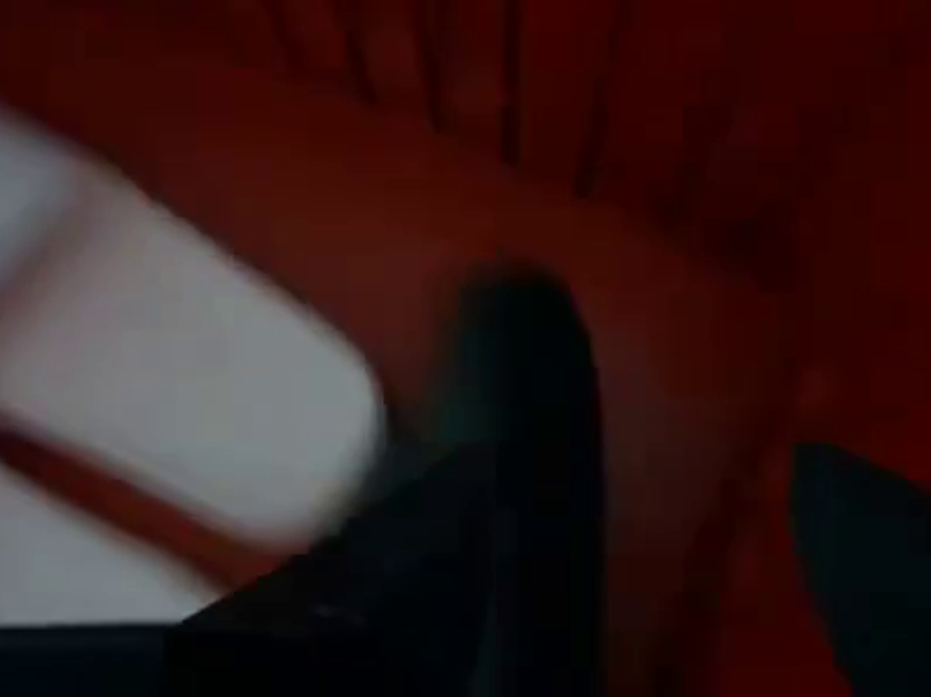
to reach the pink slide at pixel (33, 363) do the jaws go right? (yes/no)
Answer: no
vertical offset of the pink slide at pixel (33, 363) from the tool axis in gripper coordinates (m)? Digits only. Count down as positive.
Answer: 0.035
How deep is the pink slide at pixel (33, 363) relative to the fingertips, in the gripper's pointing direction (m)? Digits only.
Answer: 0.134
